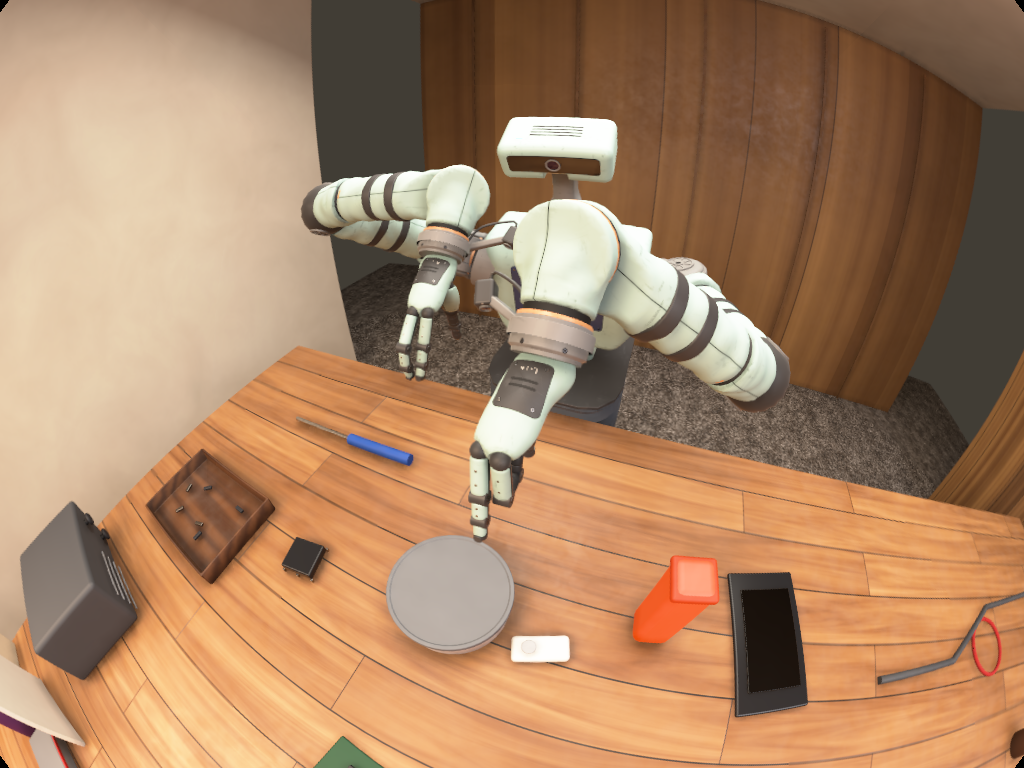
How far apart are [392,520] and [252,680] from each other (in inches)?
14.42

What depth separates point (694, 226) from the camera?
190.8 centimetres

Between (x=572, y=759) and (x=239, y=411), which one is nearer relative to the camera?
(x=572, y=759)

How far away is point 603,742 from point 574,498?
16.03 inches

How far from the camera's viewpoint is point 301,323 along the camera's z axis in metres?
1.645

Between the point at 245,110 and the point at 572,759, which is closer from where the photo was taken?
the point at 572,759

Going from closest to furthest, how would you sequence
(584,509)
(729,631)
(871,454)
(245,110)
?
1. (729,631)
2. (584,509)
3. (245,110)
4. (871,454)

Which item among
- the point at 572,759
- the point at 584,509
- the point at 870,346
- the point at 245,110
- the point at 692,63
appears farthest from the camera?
the point at 870,346

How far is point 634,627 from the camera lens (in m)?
0.429

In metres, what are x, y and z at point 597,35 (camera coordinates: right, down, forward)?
(0.471, -1.921, 1.442)

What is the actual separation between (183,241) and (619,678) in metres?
1.707

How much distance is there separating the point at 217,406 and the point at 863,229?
11.293ft

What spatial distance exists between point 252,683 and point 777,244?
268.2 cm

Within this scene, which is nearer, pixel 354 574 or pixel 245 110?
pixel 354 574

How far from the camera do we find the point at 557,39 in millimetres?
1526

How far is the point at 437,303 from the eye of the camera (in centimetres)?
40.8

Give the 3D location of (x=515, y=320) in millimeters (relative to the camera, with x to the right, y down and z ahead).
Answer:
(2, -44, 263)

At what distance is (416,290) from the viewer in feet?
1.341

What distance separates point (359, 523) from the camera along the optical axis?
0.587m

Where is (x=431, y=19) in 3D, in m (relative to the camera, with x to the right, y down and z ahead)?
(-0.518, -2.346, 1.616)

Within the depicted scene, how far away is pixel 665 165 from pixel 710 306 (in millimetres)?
2005

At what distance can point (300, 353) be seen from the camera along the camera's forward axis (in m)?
1.026

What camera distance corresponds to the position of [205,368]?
118.1 cm
